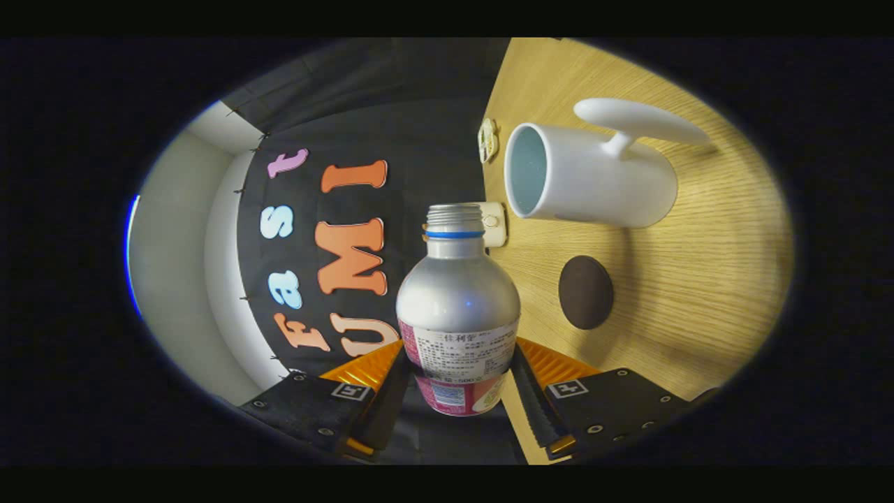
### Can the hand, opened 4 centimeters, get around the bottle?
Nope

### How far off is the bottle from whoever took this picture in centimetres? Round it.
Depth: 9 centimeters.

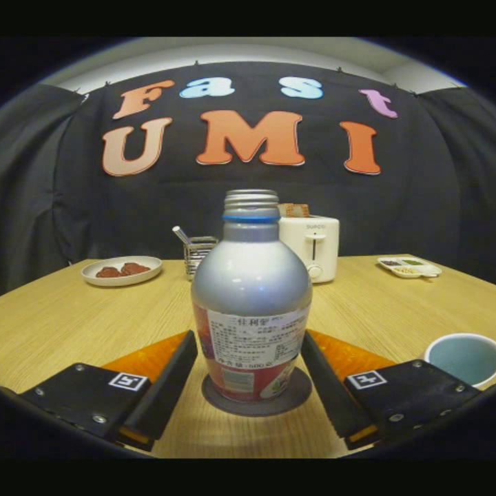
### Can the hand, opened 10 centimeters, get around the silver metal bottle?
Yep

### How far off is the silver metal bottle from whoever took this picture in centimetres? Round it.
Depth: 10 centimeters.

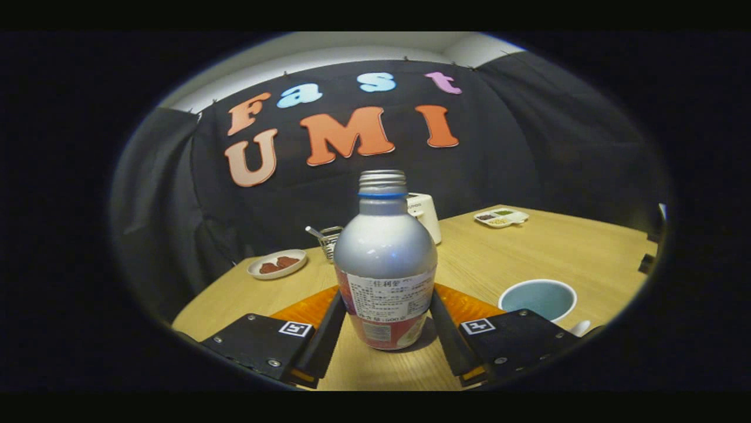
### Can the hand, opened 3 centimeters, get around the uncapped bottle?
Nope

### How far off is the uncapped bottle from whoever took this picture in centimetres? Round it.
Depth: 9 centimeters.

